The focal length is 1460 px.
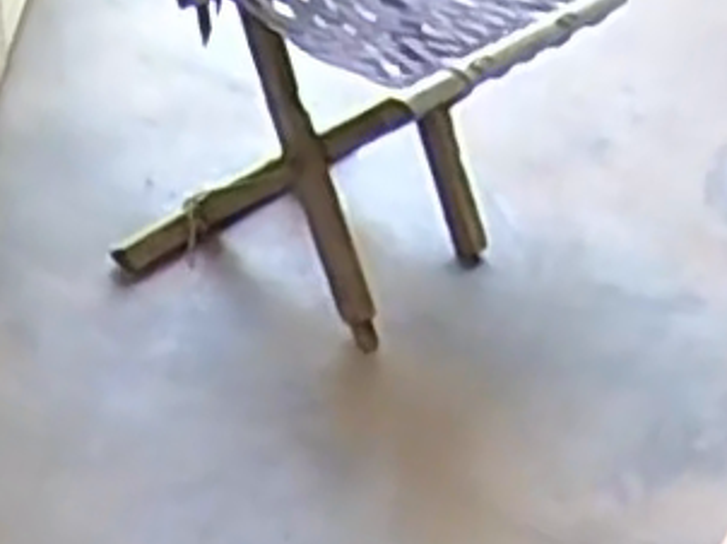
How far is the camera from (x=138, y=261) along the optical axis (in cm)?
131.6

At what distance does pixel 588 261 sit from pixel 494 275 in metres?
0.10

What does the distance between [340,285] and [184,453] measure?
229 mm

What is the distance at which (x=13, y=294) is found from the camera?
1313 millimetres

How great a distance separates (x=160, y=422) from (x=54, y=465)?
3.69 inches

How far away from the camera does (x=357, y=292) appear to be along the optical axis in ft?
4.13

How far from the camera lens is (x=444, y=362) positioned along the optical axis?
4.128ft

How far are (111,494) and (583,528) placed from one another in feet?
1.18

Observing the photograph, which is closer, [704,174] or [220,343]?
[220,343]

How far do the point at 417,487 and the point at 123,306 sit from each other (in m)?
0.35

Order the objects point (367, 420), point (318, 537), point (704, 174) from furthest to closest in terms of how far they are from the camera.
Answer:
1. point (704, 174)
2. point (367, 420)
3. point (318, 537)

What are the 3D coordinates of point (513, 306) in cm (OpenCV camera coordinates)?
(13.9, 3.2, 135.4)

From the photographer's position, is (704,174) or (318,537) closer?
(318,537)

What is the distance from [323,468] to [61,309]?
1.064ft

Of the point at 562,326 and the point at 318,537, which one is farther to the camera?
the point at 562,326

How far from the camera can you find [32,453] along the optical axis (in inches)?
43.91

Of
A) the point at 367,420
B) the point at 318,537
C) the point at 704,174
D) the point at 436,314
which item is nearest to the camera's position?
the point at 318,537

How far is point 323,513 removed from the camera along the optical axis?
1.08m

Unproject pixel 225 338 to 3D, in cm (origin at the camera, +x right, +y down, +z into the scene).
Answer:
(-11.9, 5.7, 125.1)

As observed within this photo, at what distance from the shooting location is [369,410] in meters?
1.19

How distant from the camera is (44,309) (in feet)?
4.26

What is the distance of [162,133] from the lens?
60.43 inches

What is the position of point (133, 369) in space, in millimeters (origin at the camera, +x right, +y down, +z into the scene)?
(-193, 82, 1218)
